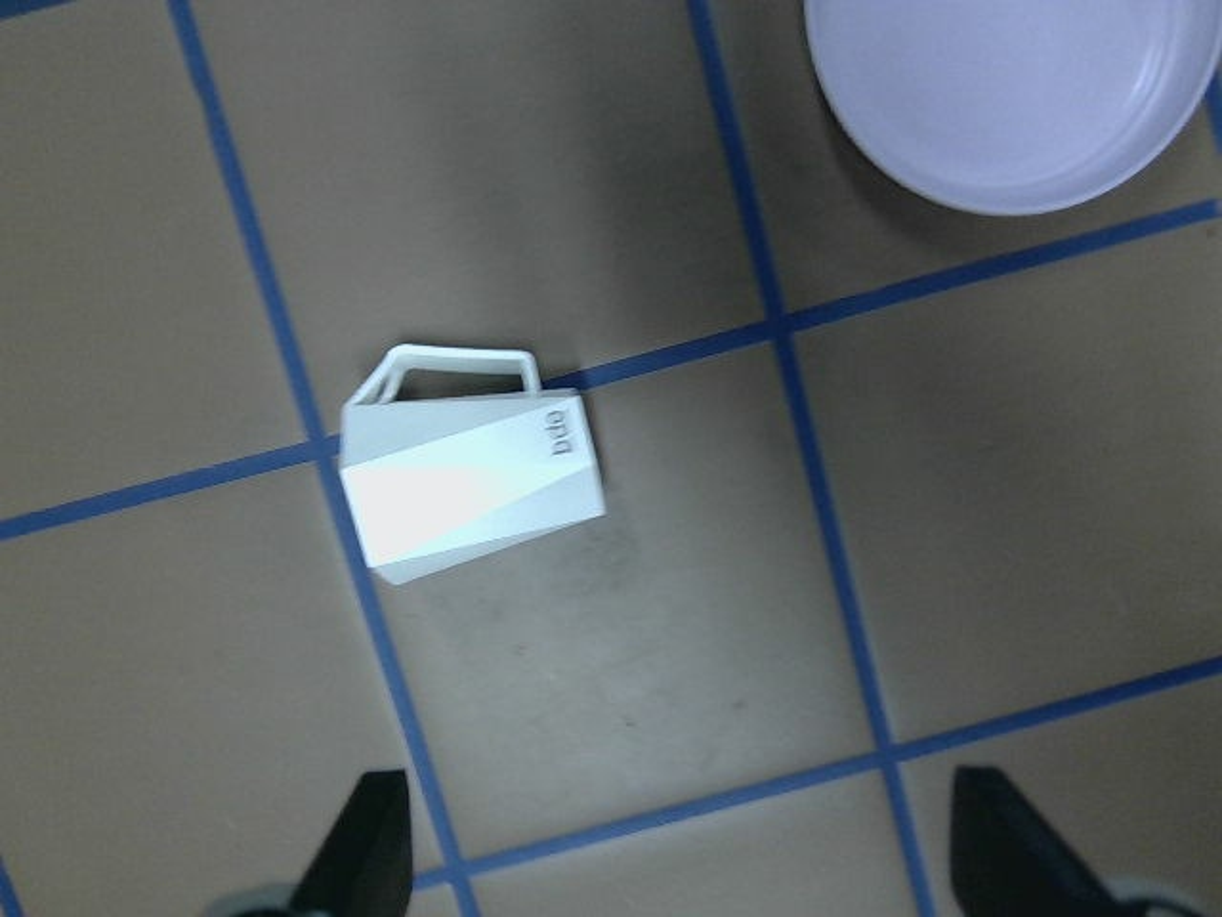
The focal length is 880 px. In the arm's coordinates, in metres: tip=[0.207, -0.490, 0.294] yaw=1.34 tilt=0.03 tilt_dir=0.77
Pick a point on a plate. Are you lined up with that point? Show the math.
Plate: pixel (999, 106)
Going straight down, the gripper lands at: (625, 503)
Offset right in the image: about 0.183 m
Offset up in the image: about 0.195 m
Image right, in the arm's axes = (cos(yaw), sin(yaw)) = (cos(1.34), sin(1.34)) = (0.229, 0.973)
Image up, in the arm's axes = (-sin(yaw), cos(yaw)) = (-0.973, 0.229)
Move = offset right * image right + offset up * image up = 0.183 * (0.229, 0.973) + 0.195 * (-0.973, 0.229) = (-0.148, 0.223) m
New position = tip + move = (0.207, -0.490) + (-0.148, 0.223) = (0.059, -0.267) m
Distance to move = sqrt((-0.148)^2 + 0.223^2) = 0.268 m
Lined up (within 0.02 m)? 0.268 >= 0.02, so no
